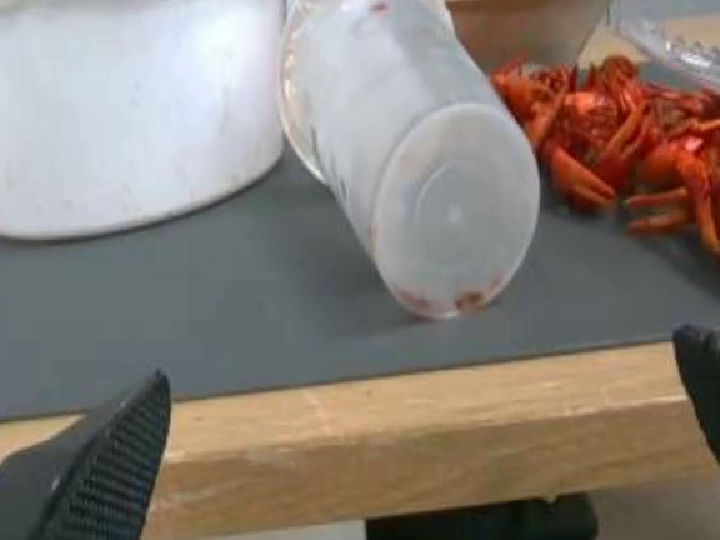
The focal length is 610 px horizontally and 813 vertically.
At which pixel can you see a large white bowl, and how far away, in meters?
[93,96], 0.281 meters

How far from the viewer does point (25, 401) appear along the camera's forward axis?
7.60 inches

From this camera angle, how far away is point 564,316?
0.640ft

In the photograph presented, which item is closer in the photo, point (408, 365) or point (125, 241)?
point (408, 365)

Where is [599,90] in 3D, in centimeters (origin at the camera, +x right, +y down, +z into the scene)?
(12.3, -6.9, 31.2)

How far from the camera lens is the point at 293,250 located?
0.267 meters

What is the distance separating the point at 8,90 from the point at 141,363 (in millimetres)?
142

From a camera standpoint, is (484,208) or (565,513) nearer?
(484,208)

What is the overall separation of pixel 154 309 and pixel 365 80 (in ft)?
0.345

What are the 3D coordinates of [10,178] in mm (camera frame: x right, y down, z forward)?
(-171, -34, 298)

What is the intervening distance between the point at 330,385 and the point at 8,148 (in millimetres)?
204

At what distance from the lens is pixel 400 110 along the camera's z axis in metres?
0.188

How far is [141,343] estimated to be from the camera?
0.215 metres

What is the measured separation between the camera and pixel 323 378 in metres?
0.184

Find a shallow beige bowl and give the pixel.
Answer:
[530, 4]

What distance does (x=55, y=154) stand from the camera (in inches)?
11.39

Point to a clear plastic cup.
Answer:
(419, 135)

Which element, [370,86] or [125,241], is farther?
[125,241]

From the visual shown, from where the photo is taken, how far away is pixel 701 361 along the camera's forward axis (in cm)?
10.4

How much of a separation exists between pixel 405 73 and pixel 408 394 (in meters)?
0.078
